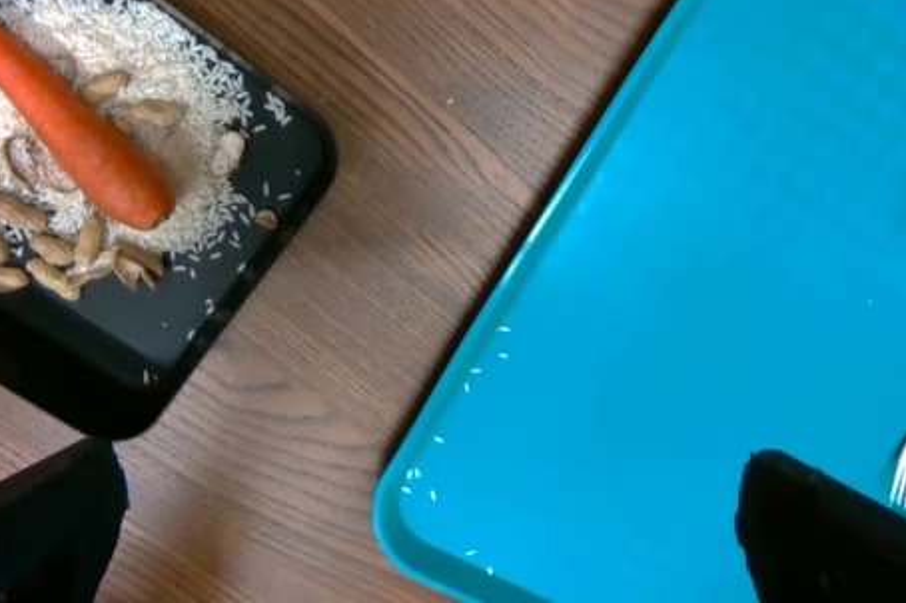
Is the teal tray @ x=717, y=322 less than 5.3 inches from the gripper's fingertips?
no
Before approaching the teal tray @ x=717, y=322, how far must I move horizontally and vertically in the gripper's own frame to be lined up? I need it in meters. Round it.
0.15 meters to the right, 0.12 meters down
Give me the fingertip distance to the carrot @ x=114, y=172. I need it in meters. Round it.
about 0.24 meters
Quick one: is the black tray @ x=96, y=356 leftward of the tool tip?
yes
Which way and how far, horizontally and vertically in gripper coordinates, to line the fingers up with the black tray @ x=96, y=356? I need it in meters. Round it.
0.17 meters to the left, 0.12 meters down
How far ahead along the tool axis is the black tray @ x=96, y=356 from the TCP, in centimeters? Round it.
about 20 centimeters
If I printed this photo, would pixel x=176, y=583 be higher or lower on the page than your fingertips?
lower
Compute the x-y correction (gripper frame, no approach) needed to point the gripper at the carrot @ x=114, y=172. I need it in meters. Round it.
0.14 meters to the left, 0.02 meters down
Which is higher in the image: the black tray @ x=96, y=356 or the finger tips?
the black tray @ x=96, y=356
